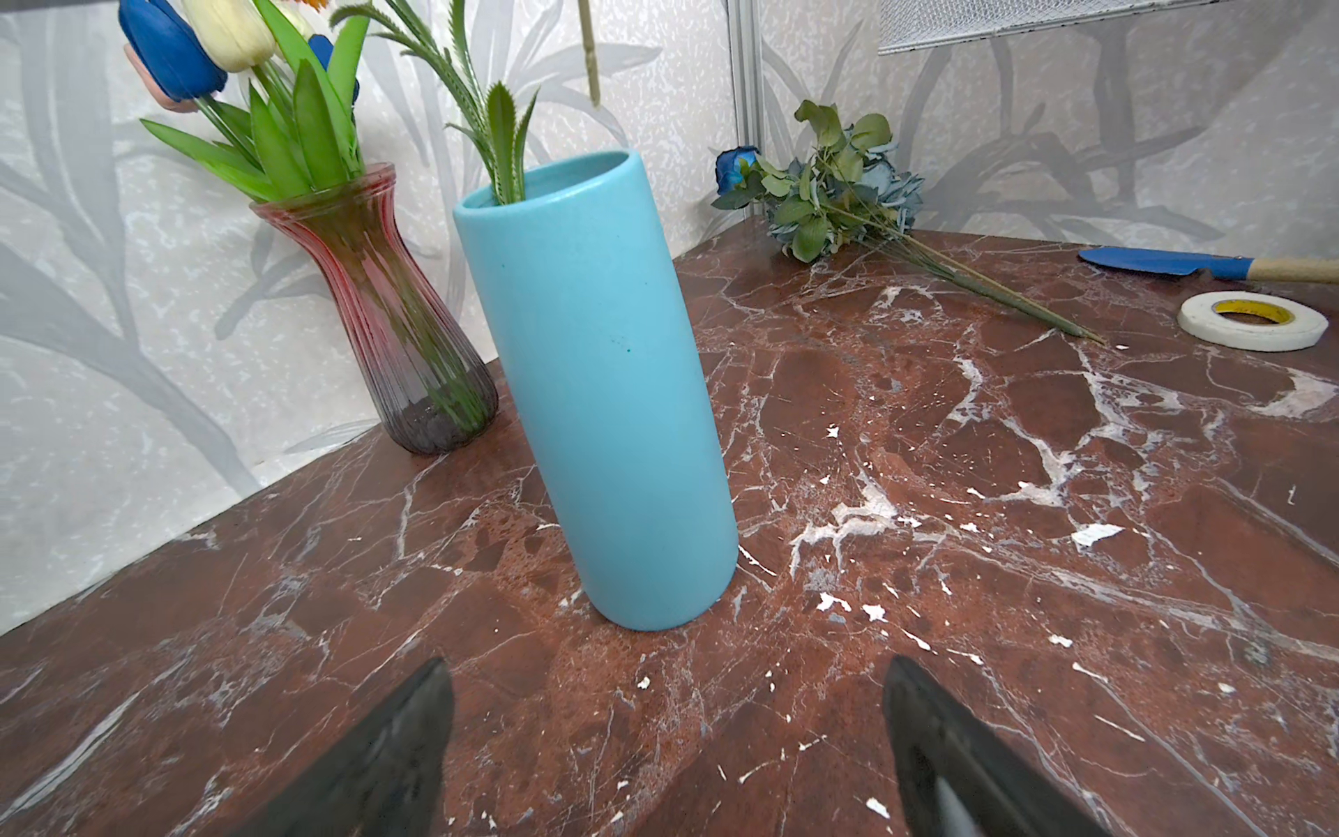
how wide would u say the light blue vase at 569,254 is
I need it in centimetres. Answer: I'd put it at 8.2 centimetres.
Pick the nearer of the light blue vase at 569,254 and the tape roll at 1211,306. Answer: The nearer one is the light blue vase.
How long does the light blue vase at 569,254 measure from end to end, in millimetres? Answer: Roughly 221 millimetres at its longest.
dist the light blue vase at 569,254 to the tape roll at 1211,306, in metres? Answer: ~0.520 metres
